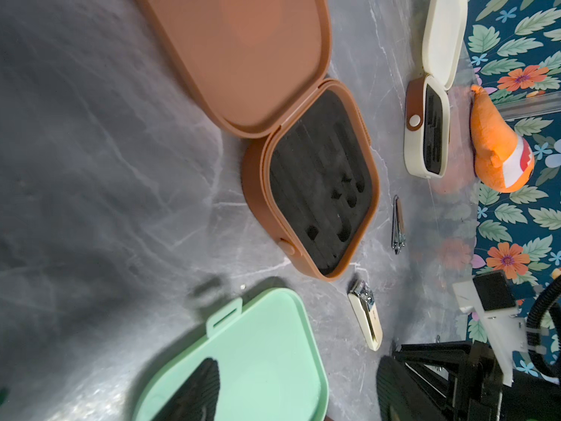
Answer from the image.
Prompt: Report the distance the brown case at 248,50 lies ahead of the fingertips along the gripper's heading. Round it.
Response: about 0.08 m

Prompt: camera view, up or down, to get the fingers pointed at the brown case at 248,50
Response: up

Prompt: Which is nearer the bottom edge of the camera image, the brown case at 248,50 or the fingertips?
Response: the fingertips

